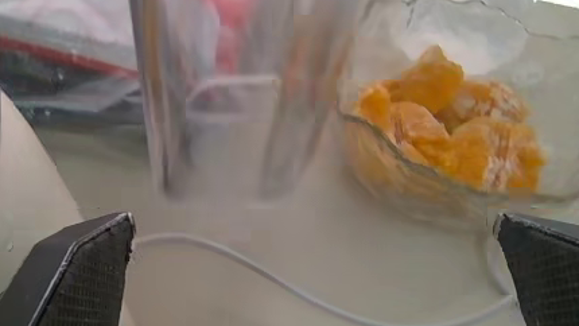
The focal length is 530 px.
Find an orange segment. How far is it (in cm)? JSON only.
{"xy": [427, 85], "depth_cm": 33.2}
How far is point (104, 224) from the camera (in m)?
0.088
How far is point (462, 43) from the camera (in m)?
0.363
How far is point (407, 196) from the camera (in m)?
0.299
